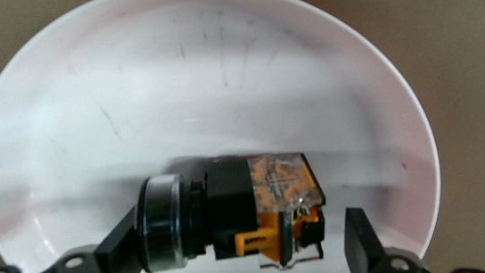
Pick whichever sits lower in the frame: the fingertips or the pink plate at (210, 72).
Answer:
The fingertips
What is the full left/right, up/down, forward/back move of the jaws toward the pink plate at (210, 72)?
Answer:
Left: 1.5 cm, up: 7.0 cm, back: 1.8 cm
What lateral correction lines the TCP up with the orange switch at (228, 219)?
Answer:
Left: 0.6 cm
